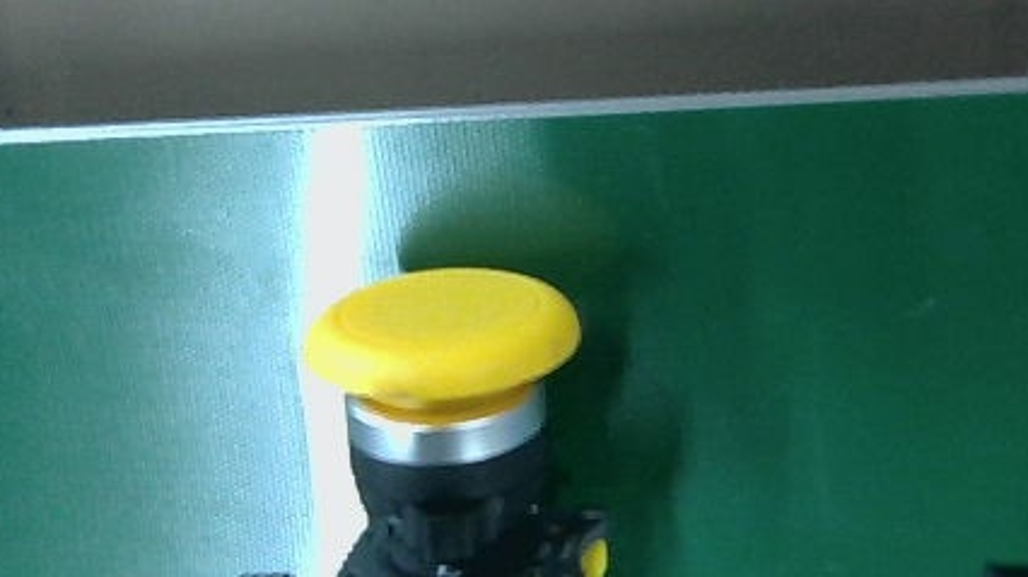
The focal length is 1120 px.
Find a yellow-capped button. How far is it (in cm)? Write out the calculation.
Pixel: (442, 346)
Endpoints: (307, 345), (575, 345)
Apparent size = 575 - 307 = 268 px
True size ≈ 3.9 cm
Distance = focal length * true size / apparent size = 1120 * 3.9 / 268 = 16.3 cm
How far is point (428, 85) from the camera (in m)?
0.250
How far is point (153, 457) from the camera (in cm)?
19.9
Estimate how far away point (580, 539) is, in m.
0.167
